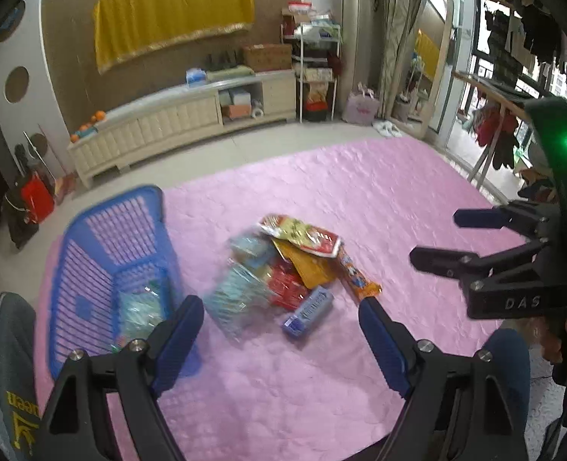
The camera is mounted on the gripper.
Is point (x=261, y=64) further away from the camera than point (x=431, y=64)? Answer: nope
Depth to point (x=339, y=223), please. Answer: ~0.403 metres
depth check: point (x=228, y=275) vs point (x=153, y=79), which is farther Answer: point (x=153, y=79)
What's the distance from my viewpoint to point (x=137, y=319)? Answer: ~0.231 metres
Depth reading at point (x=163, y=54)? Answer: ~1.141 metres
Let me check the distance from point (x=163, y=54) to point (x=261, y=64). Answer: ~0.723 metres
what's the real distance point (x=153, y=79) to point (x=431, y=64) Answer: ~3.172 metres
